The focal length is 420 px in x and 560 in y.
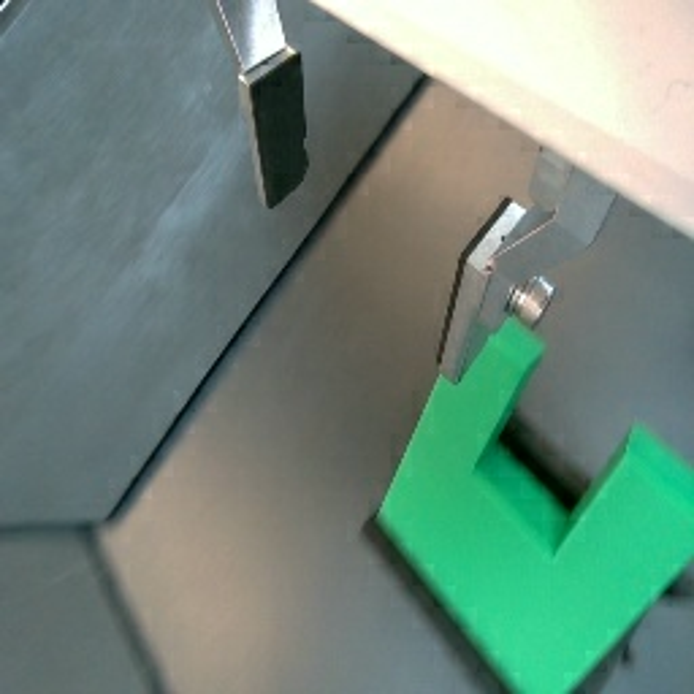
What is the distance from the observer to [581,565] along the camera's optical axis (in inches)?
6.52

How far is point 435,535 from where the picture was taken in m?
0.208

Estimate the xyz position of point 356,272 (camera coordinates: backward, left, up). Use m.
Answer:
(-0.310, -0.013, 0.041)

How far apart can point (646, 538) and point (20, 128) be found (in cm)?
36.3

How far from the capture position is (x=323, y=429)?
0.284m

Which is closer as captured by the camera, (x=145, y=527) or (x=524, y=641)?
(x=524, y=641)

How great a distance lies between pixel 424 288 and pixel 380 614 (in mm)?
158

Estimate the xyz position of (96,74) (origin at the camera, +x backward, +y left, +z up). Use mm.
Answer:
(-271, 157, 132)

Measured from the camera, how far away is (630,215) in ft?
0.874

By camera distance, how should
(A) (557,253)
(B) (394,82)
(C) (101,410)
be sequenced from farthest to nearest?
1. (B) (394,82)
2. (C) (101,410)
3. (A) (557,253)

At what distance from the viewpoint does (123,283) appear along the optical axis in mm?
289

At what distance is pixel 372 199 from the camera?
12.71 inches

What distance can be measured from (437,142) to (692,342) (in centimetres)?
19.0

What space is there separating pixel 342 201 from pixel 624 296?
197 mm

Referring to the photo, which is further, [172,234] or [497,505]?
[172,234]

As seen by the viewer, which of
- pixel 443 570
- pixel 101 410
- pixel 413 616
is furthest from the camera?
pixel 101 410

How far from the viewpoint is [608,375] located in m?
0.245

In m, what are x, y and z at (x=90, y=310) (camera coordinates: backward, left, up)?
(-0.285, 0.169, 0.018)

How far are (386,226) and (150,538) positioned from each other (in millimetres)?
239

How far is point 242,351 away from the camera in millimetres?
319

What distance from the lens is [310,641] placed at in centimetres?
25.0

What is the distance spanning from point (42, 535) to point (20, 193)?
0.580 ft

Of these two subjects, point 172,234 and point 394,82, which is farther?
point 394,82
